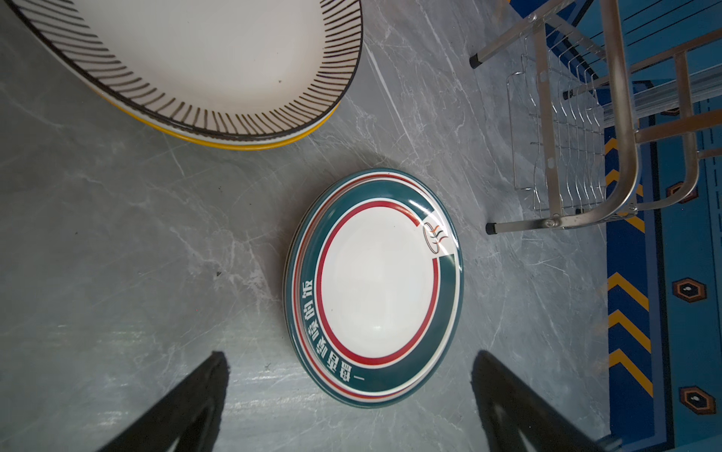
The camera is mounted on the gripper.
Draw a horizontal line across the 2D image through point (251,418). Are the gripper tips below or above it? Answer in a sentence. In the 2D image, the gripper tips are above point (251,418).
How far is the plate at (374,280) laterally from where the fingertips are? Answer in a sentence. I need to move sideways to line up with the plate at (374,280), and the move is 20mm right.
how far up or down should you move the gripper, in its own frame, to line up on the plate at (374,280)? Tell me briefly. It's 68mm down in the gripper's frame.
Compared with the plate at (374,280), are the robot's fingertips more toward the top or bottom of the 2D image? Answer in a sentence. The robot's fingertips are nearer the bottom of the 2D image than the plate at (374,280).
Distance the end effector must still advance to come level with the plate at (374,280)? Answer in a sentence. Along where the gripper points, the separation between its tips and the plate at (374,280) is 130mm.
